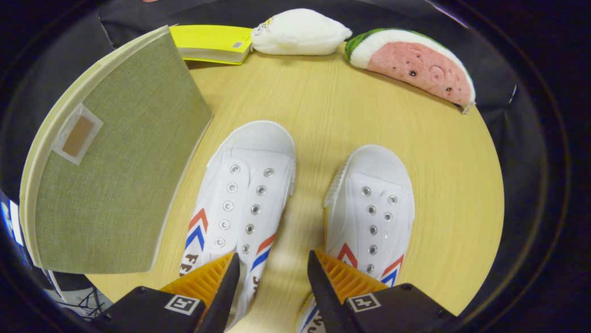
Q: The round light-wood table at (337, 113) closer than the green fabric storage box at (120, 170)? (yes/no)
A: no
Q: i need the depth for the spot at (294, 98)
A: approx. 10.0 inches
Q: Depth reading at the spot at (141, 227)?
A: approx. 4.8 inches
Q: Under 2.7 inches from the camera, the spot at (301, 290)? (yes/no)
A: no
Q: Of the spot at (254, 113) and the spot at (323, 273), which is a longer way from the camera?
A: the spot at (254, 113)
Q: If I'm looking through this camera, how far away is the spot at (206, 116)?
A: approx. 8.3 inches
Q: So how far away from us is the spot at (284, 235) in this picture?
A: approx. 6.7 inches
